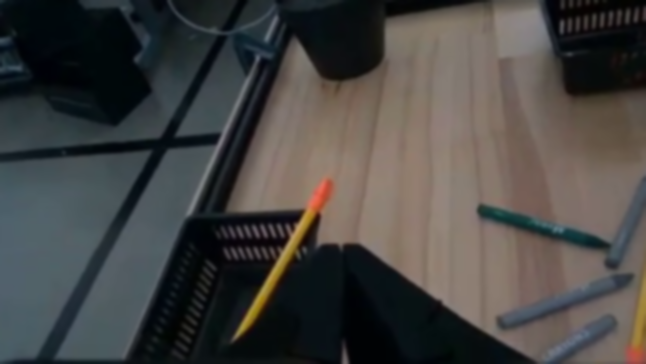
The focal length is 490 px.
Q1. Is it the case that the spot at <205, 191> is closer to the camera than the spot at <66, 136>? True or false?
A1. True

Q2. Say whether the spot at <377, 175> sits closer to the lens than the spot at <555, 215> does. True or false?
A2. False

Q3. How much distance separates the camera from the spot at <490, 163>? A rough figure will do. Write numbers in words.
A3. Sixteen inches

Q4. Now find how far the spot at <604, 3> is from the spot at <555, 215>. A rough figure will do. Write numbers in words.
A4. Nine inches

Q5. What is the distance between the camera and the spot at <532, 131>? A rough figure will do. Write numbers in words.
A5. Sixteen inches

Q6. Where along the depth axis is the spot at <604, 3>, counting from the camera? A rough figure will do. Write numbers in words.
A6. Eighteen inches

